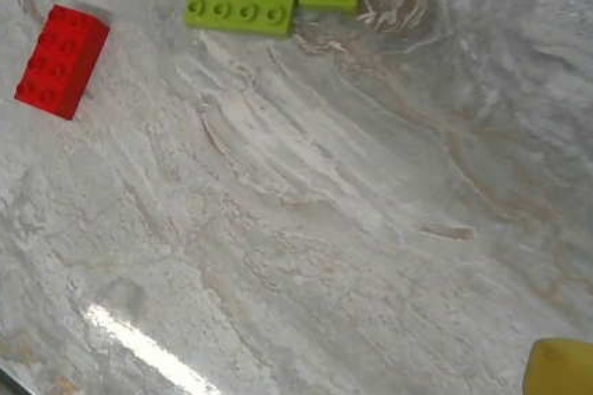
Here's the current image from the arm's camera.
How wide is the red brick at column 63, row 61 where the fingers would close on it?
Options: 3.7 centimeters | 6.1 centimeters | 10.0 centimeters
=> 3.7 centimeters
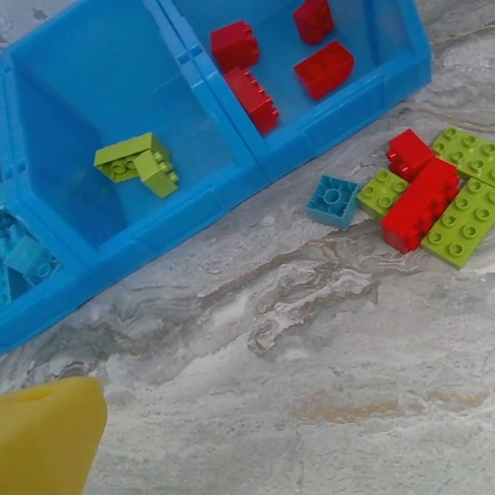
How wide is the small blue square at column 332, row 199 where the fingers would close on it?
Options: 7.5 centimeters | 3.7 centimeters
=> 3.7 centimeters
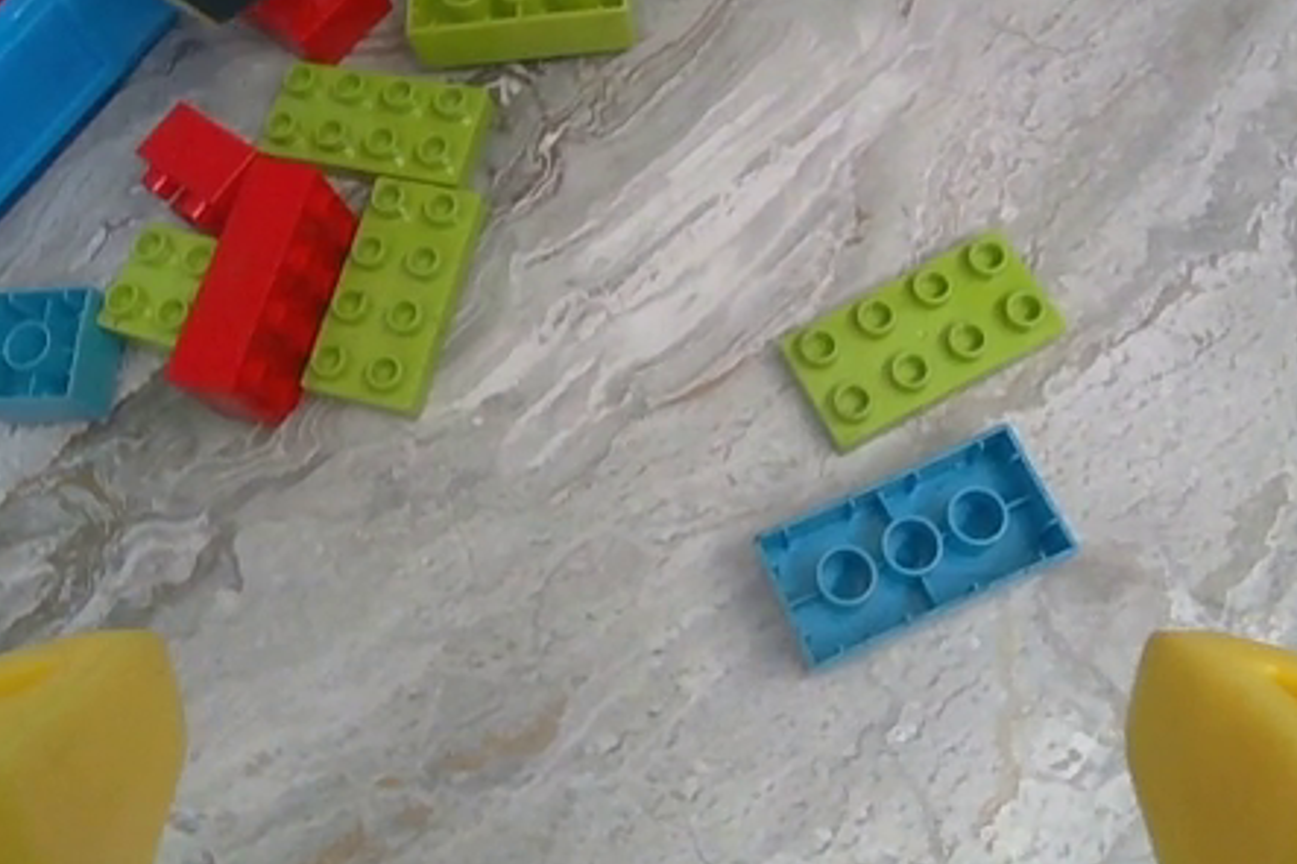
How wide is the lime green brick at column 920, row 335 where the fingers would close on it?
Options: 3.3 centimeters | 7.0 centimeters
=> 3.3 centimeters
